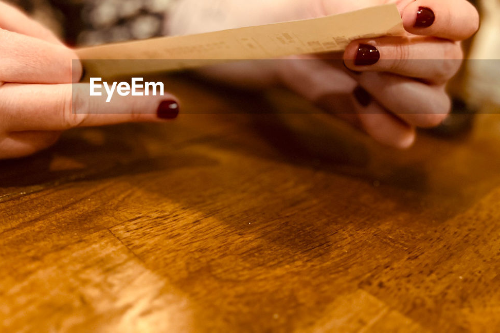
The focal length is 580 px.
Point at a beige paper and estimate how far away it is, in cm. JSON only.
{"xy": [242, 43], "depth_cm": 23.7}
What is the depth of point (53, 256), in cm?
20.9
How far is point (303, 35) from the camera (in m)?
0.228
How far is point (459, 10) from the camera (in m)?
0.245
